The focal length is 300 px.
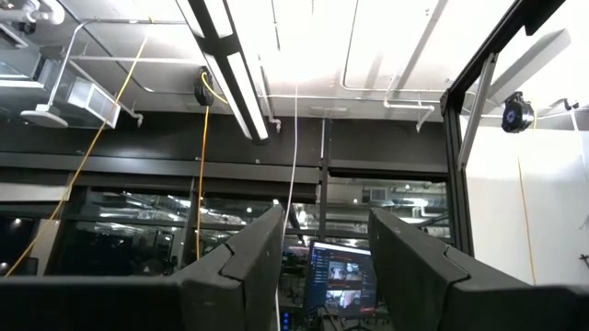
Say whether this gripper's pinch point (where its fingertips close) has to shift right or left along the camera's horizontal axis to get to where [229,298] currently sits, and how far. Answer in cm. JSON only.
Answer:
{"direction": "left", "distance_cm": 2.1}

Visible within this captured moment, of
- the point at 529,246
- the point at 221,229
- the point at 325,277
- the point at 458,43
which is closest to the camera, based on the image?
the point at 325,277

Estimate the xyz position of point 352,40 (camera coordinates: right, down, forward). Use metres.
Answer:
(0.435, -1.013, 2.357)

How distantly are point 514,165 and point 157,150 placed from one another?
12.604 feet

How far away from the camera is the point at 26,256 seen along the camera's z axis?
345.7 cm

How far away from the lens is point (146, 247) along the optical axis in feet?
11.498

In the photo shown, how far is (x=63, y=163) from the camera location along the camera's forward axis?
11.429 feet

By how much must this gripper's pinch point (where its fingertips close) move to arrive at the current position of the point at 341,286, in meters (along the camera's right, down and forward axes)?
(0.205, 0.550, 1.323)

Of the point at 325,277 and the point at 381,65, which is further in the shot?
the point at 381,65

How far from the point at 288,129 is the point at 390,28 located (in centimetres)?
165.9

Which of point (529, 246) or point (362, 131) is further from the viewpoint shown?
point (362, 131)

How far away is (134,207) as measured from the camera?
3586 mm

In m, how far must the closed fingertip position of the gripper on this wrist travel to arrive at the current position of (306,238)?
3.294

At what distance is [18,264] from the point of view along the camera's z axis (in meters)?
3.440

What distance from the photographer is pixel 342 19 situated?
2.176 m

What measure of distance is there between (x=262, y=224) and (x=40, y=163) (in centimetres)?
454.2

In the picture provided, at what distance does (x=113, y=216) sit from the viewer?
3.561m

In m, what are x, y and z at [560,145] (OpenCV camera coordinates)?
(2.504, -0.216, 2.797)

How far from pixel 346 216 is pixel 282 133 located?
1228 mm

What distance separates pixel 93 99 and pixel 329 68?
2.363 m

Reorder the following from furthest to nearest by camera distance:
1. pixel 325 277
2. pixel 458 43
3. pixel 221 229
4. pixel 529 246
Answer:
pixel 221 229, pixel 529 246, pixel 458 43, pixel 325 277

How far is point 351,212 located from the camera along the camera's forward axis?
3514mm

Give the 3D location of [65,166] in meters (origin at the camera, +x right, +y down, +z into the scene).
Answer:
(-2.728, -0.019, 3.476)

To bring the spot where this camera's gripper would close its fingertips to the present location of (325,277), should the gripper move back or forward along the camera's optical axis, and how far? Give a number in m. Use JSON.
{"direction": "forward", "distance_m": 1.250}

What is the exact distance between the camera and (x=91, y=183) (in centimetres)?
348.4

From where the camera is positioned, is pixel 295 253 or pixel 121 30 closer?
pixel 121 30

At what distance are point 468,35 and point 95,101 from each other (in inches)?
135.53
